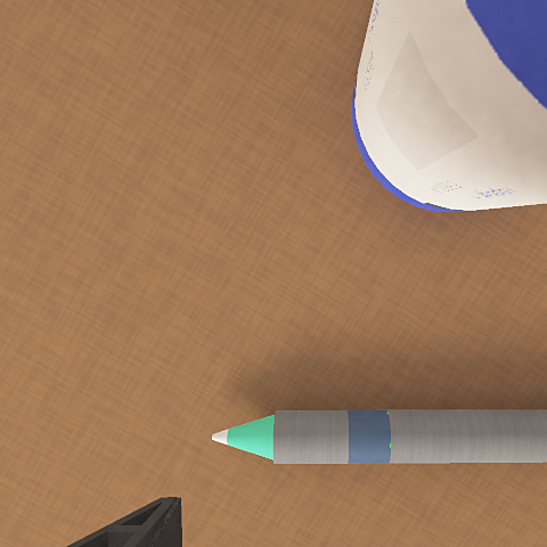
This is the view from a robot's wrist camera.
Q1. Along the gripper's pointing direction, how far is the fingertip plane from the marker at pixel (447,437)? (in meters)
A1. 0.044 m

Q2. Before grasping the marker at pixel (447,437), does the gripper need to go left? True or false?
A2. False

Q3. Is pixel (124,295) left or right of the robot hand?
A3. Left

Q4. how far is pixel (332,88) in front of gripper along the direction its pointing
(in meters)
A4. 0.057 m

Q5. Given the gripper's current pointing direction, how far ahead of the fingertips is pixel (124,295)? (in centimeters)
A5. 5.4 cm

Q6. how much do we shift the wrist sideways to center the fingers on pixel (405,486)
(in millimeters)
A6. 11 mm to the right

